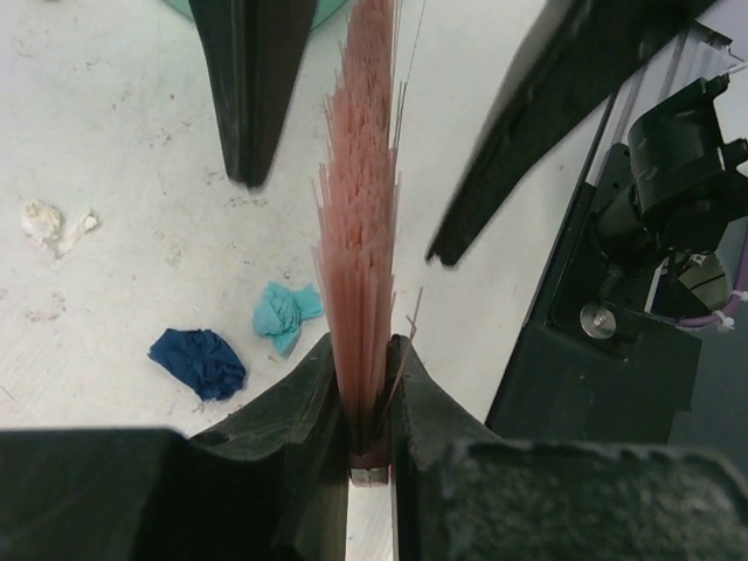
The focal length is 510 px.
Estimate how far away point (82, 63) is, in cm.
41.3
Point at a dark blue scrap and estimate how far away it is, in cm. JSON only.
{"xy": [198, 357], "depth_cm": 33.2}
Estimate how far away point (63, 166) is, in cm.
37.8
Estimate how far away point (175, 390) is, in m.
0.334
